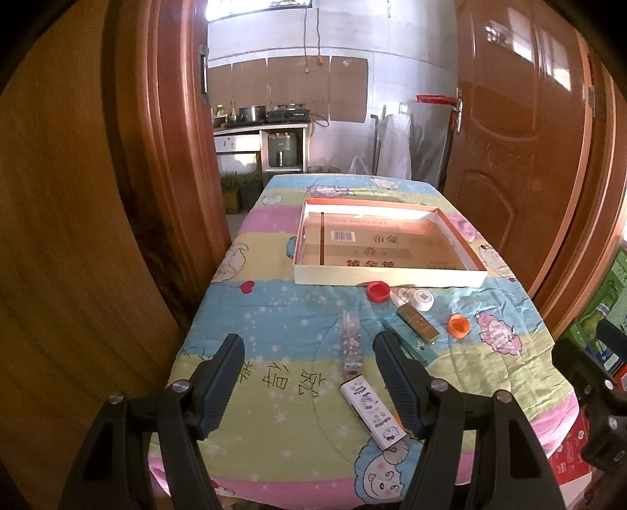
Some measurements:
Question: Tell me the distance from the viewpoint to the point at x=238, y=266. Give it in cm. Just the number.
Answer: 35.5

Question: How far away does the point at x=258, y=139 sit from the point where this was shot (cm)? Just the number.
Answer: 156.1

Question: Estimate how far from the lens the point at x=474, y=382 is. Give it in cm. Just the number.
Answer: 20.1

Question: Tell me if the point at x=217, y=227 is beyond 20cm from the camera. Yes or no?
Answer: yes

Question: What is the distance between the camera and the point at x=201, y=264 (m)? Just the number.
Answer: 0.324

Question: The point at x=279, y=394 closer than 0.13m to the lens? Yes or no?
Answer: no

